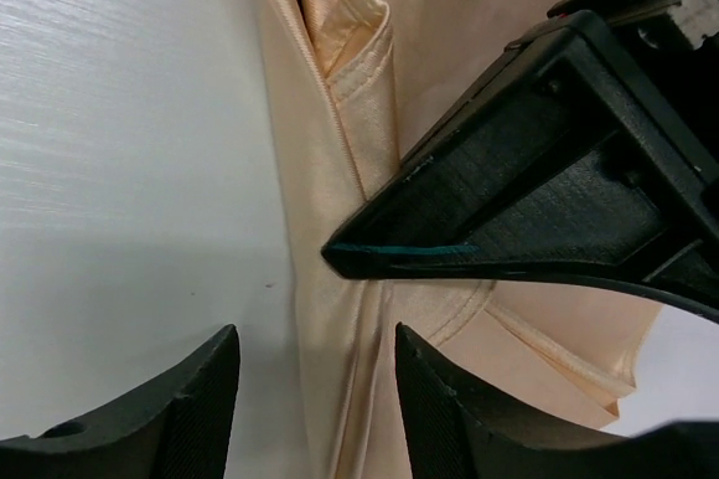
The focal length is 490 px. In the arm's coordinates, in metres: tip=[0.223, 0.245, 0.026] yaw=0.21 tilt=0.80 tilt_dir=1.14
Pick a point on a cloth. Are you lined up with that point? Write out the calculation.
Cloth: at (392, 42)
Where the gripper would land, going straight down: (284, 316)
Offset right in the image: about 0.032 m
Offset up in the image: about 0.086 m
Image right, in the arm's axes = (cos(yaw), sin(yaw)) = (cos(0.21), sin(0.21)) = (0.978, 0.208)
Image up, in the arm's axes = (-sin(yaw), cos(yaw)) = (-0.208, 0.978)
Move = offset right * image right + offset up * image up = 0.032 * (0.978, 0.208) + 0.086 * (-0.208, 0.978) = (0.013, 0.091) m
Target = tip + move = (0.223, 0.245) + (0.013, 0.091) = (0.236, 0.336) m
Distance to move = sqrt(0.013^2 + 0.091^2) = 0.092 m
Lined up (within 0.02 m)? 0.092 >= 0.02, so no
